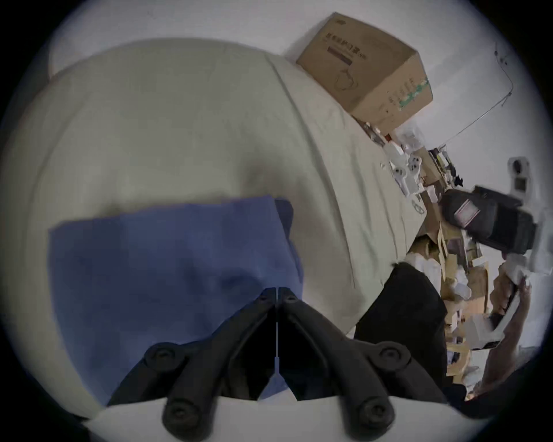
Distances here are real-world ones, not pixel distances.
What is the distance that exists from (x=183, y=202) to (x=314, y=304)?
18.6cm

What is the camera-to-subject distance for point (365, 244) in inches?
10.28

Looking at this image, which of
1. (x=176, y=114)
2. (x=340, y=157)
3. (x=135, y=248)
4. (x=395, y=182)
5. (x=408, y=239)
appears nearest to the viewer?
(x=135, y=248)

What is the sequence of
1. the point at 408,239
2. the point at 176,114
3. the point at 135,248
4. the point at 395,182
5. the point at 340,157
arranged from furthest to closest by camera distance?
the point at 395,182 > the point at 408,239 > the point at 340,157 > the point at 176,114 > the point at 135,248

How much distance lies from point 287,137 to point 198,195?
0.638 ft

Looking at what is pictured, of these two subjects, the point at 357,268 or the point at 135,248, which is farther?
the point at 357,268

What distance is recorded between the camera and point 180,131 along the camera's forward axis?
0.573ft

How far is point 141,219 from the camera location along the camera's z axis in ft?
0.413

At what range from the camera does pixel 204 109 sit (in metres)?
0.209

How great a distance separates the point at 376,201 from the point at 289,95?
36.5cm

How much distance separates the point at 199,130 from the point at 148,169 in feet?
0.302

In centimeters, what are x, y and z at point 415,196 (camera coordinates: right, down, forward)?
(72.0, -13.1, 64.7)

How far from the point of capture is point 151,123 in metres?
0.157

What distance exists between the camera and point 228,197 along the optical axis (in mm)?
175

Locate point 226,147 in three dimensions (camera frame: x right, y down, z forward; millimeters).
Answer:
(-68, -100, 199)

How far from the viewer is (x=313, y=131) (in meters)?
0.326

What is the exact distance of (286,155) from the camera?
0.247 m

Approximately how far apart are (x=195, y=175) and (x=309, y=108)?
15.16 inches

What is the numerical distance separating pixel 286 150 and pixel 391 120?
0.933 metres

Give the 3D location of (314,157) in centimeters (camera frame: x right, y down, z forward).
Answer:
(6.9, -11.8, 28.1)

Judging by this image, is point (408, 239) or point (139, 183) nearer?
point (139, 183)

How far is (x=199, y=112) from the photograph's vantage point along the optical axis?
0.661ft

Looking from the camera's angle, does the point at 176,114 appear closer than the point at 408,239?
Yes
